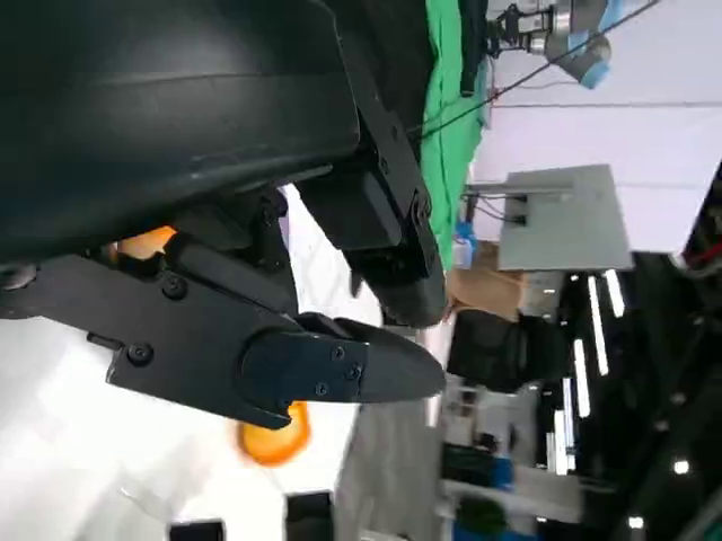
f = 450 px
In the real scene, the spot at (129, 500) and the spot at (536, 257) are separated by 1.23 m, point to point.
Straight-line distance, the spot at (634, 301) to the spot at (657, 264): 0.60 m.
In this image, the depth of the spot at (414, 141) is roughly 0.81 m.
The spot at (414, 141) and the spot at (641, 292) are 5.19 m apart.
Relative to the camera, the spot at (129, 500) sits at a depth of 0.28 m.
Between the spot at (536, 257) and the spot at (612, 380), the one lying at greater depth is the spot at (612, 380).
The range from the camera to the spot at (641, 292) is 5.00 m.
